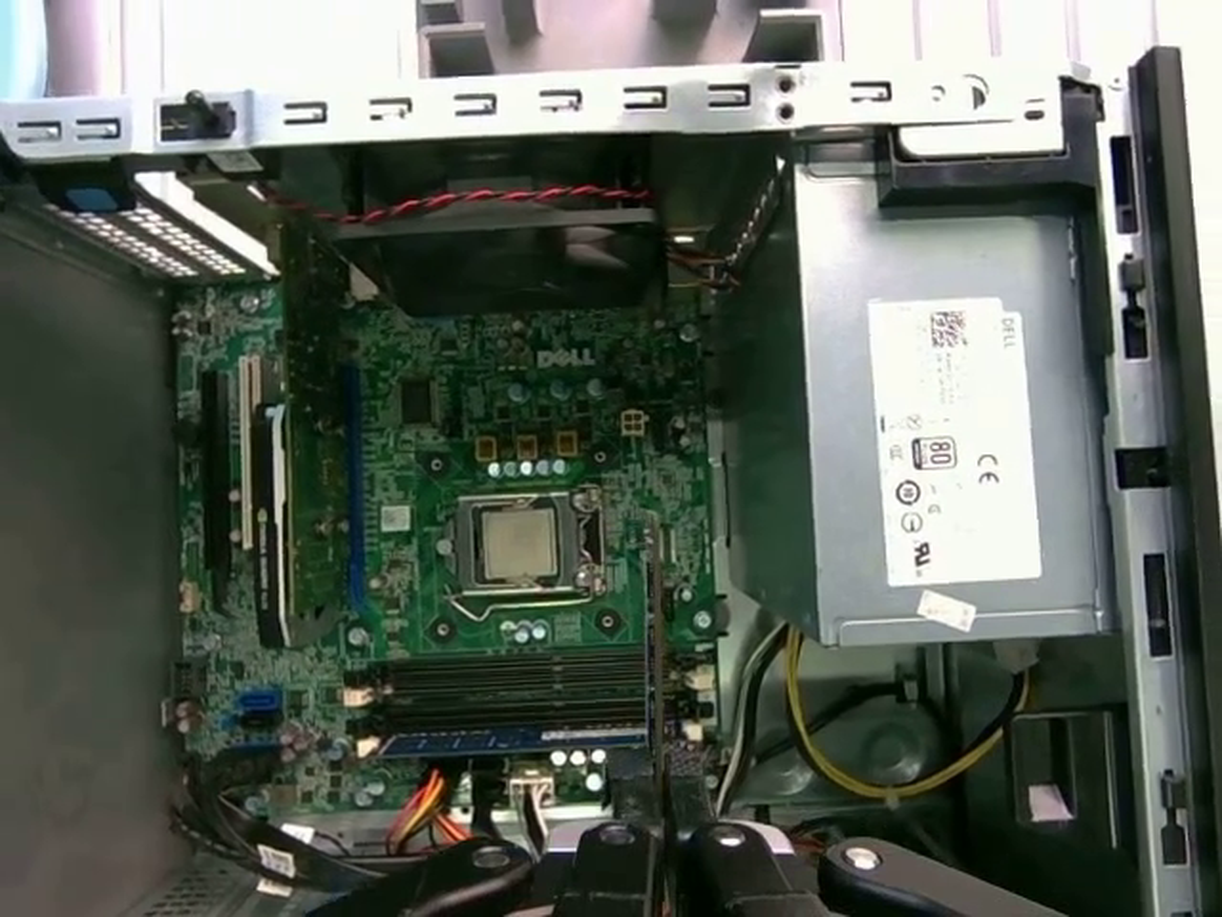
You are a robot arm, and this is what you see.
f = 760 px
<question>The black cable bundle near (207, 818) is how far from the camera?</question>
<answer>293 millimeters</answer>
